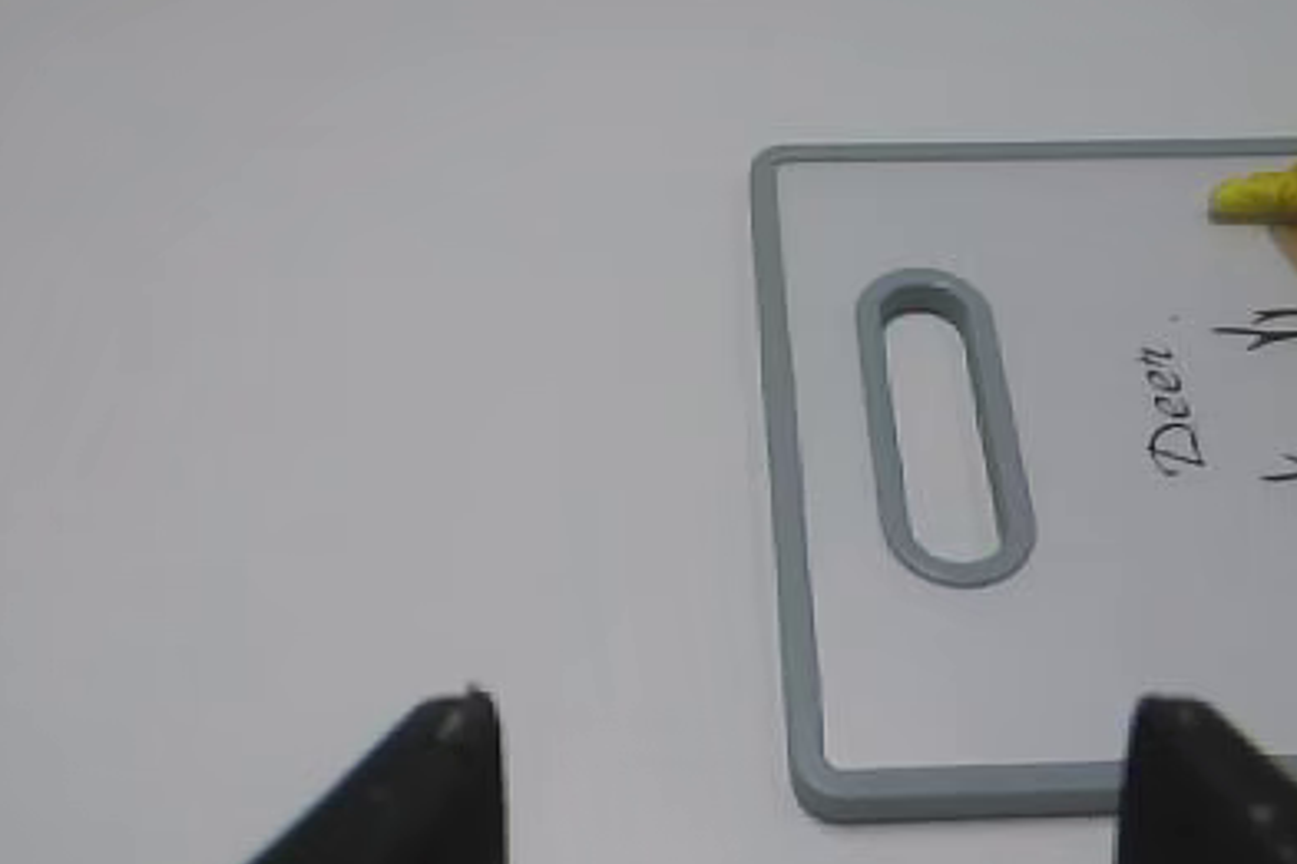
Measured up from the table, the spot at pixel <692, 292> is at 0.000 m.
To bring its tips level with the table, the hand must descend 0.231 m.
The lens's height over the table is 0.343 m.
